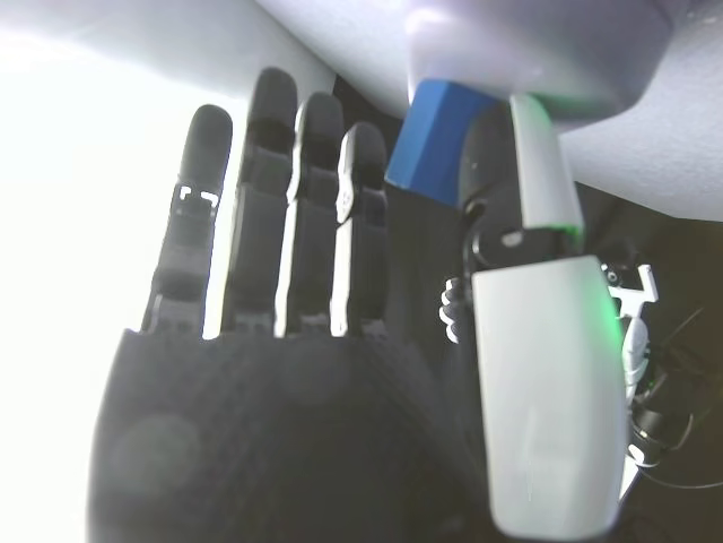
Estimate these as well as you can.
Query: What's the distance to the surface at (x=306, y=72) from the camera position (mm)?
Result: 426 mm
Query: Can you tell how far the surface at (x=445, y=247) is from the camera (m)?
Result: 0.673 m
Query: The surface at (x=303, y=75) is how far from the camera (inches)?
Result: 16.6 in
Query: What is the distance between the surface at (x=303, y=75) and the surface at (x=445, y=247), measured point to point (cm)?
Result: 38.0 cm
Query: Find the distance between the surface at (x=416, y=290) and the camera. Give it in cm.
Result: 67.0 cm
